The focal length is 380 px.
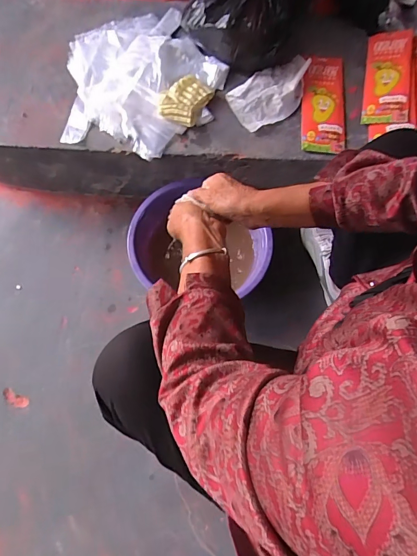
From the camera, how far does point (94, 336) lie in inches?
32.43

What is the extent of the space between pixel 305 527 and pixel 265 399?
3.22 inches

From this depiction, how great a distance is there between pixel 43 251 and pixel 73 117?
302mm

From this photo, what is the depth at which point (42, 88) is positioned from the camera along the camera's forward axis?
31.68 inches

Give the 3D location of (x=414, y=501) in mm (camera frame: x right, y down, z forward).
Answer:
(68, 74, 127)

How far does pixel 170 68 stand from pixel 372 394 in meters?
0.84

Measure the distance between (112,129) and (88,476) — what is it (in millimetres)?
692

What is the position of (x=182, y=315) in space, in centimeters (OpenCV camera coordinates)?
(-2.6, 3.7, 38.3)

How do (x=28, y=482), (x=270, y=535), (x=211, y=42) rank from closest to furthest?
(x=270, y=535) → (x=28, y=482) → (x=211, y=42)

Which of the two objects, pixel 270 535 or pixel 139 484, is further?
pixel 139 484

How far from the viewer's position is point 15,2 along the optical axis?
894 millimetres

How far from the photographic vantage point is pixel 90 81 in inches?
32.49

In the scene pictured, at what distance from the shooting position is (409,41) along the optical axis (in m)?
0.89

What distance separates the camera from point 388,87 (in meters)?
0.84

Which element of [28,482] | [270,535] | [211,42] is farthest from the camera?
[211,42]

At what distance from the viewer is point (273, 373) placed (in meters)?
0.27

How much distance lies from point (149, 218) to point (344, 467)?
2.290 ft

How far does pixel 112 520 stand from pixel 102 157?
71.2cm

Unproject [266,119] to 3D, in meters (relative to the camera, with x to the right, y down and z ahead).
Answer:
(0.124, -0.336, 0.816)

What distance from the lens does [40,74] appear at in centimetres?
80.3

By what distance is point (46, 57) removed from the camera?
32.14 inches

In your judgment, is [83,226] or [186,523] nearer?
[186,523]

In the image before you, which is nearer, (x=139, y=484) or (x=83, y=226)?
(x=139, y=484)
